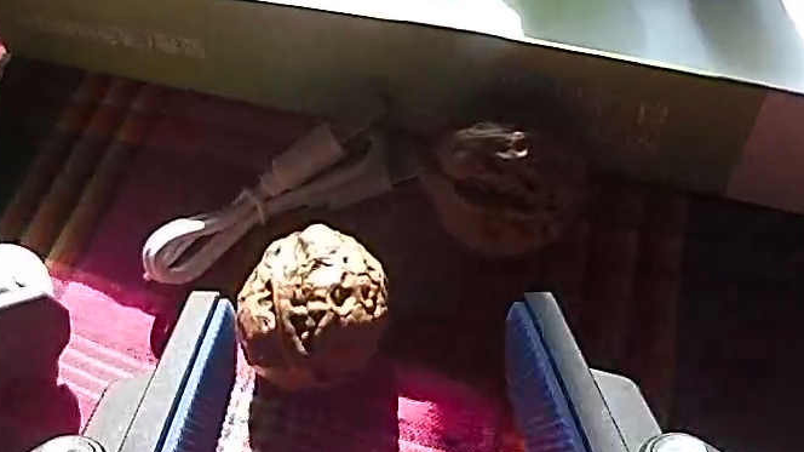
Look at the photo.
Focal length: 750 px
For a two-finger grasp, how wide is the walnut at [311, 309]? about 2.6 cm
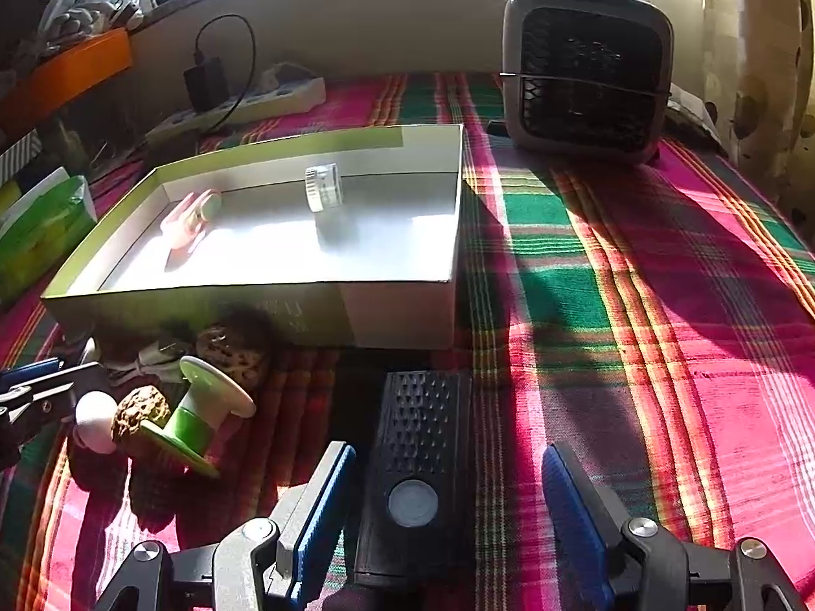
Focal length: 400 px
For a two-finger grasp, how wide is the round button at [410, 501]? about 1.4 cm
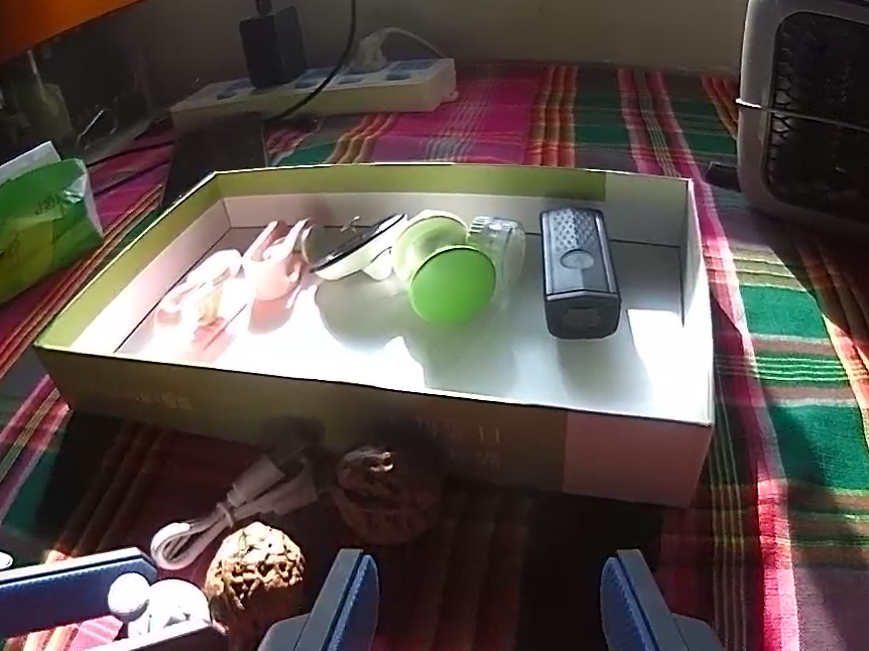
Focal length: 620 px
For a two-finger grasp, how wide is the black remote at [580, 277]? about 2.5 cm
